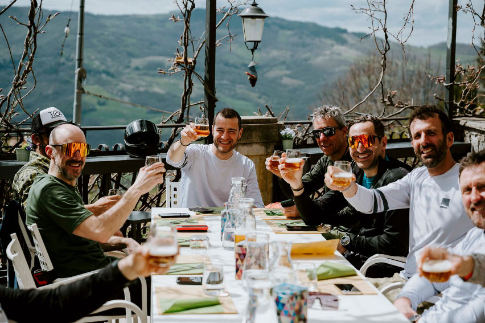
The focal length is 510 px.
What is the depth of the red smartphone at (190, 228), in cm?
292.2
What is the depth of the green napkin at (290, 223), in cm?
322.9
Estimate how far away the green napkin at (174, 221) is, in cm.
315.8
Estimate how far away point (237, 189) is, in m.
3.102
